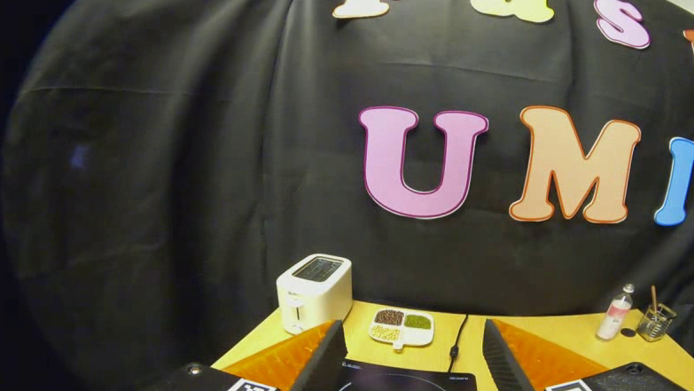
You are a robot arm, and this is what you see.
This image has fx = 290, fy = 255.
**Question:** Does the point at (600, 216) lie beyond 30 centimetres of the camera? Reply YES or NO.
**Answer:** YES

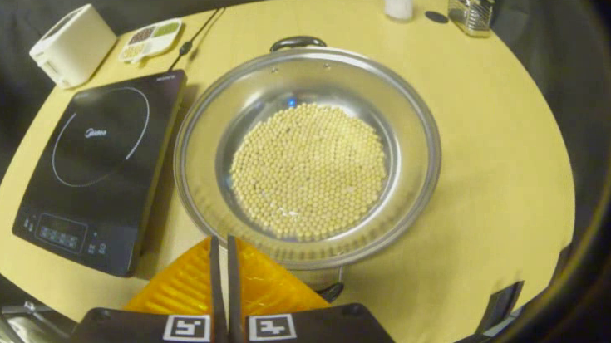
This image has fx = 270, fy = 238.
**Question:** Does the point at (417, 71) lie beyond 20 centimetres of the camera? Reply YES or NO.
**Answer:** YES

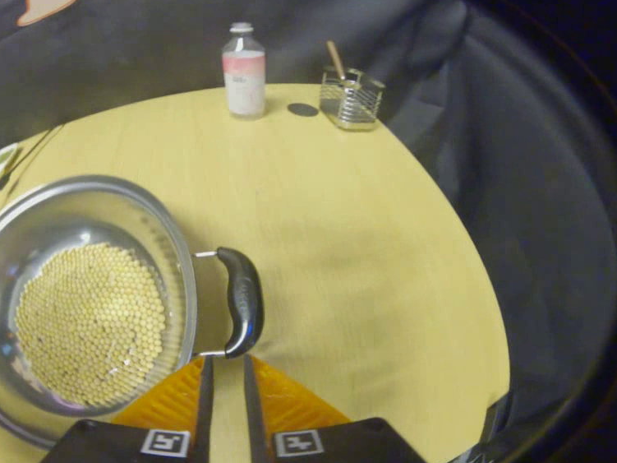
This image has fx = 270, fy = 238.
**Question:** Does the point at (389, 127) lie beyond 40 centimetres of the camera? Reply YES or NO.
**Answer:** YES

